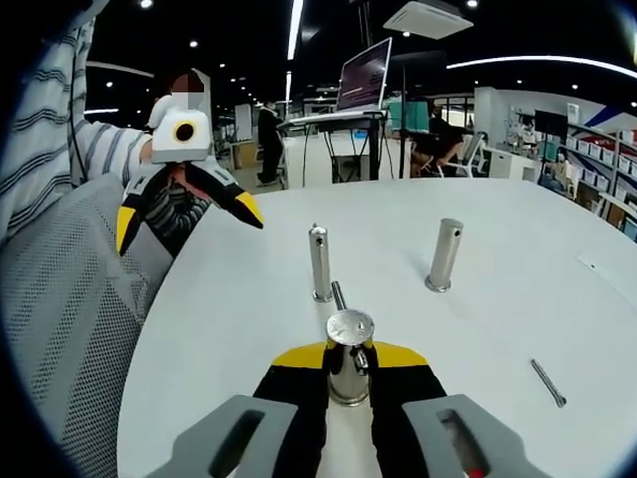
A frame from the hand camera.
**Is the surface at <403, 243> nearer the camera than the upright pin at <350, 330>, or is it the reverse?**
It's the upright pin at <350, 330>.

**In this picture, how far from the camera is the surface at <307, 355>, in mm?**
I'd say 94 mm.

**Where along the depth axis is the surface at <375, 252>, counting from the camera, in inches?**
It's roughly 10.0 in from the lens.

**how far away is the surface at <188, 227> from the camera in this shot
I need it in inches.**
25.8 in, roughly.

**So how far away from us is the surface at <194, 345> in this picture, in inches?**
That's 5.9 in.

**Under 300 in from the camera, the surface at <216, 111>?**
yep

